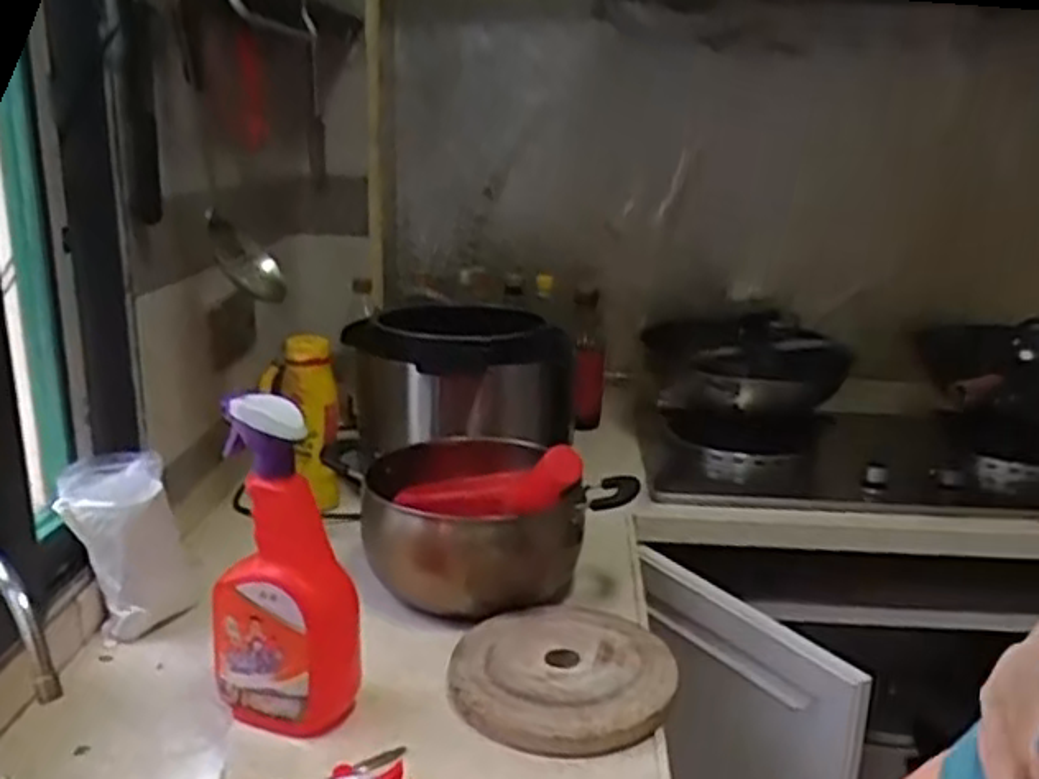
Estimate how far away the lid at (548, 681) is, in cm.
88.3
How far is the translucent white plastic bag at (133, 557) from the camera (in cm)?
95.0
